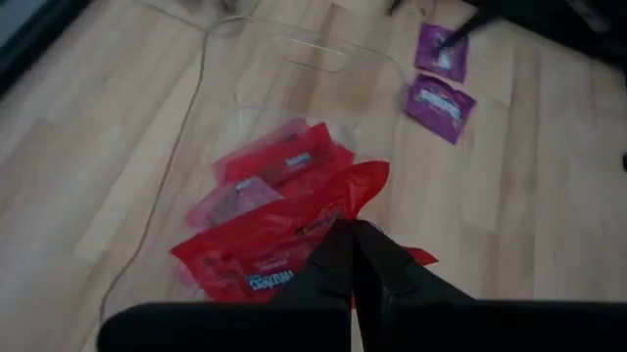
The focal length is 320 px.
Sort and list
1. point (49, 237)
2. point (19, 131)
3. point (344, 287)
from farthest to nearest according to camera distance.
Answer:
point (19, 131) > point (49, 237) > point (344, 287)

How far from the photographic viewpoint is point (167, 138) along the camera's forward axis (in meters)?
0.316

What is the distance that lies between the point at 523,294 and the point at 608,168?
0.794ft

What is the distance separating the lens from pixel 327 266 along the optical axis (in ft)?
0.232

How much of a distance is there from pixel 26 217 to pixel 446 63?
19.24 inches

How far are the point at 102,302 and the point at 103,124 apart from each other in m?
0.166

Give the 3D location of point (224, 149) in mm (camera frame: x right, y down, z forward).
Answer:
(-93, -31, 324)

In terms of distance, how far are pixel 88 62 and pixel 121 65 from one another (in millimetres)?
32

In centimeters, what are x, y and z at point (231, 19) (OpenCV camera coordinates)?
(-10.2, -19.5, 38.2)

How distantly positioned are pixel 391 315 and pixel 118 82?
1.203 ft

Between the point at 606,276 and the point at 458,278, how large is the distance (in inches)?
7.62

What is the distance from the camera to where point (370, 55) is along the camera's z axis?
0.410m

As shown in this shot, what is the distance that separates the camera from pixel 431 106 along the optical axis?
1.285 feet

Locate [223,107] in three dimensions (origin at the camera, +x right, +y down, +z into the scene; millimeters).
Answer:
(-99, -78, 341)

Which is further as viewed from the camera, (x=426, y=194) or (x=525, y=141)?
(x=525, y=141)

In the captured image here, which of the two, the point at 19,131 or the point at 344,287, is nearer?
the point at 344,287

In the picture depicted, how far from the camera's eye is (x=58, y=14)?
0.324 m

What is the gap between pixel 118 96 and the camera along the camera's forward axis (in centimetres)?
32.0

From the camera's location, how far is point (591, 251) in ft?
1.223

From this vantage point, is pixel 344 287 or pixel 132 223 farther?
pixel 132 223

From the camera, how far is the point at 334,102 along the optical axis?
372 mm

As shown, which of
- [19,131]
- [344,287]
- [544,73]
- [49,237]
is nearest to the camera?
[344,287]

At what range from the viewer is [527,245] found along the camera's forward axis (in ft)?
1.173
